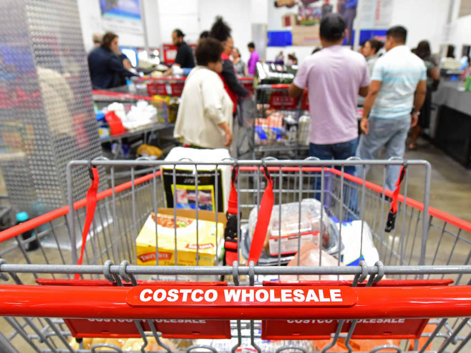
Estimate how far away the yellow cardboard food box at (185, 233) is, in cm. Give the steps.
Endpoints: (137, 237), (223, 237)
Actual span ≈ 32.3 cm
Span in the image = 223 - 137 = 86 px
Focal length ≈ 370 px
Depth = focal length · actual span / span in the image = 370 · 32.3 / 86 = 139.0 cm
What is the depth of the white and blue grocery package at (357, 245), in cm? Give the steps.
Endpoints: (356, 220), (356, 265)
Actual span ≈ 17.7 cm
Span in the image = 265 - 220 = 45 px
Depth = focal length · actual span / span in the image = 370 · 17.7 / 45 = 145.5 cm
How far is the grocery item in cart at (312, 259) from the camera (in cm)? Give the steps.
Endpoints: (279, 277), (337, 276)
Actual span ≈ 21.0 cm
Span in the image = √((337 - 279)² + (277 - 276)²) = 58 px
Depth = focal length · actual span / span in the image = 370 · 21.0 / 58 = 134.0 cm
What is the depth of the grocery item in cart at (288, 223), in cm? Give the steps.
Endpoints: (249, 232), (335, 226)
Actual span ≈ 35.2 cm
Span in the image = √((335 - 249)² + (232 - 226)²) = 86 px
Depth = focal length · actual span / span in the image = 370 · 35.2 / 86 = 151.4 cm
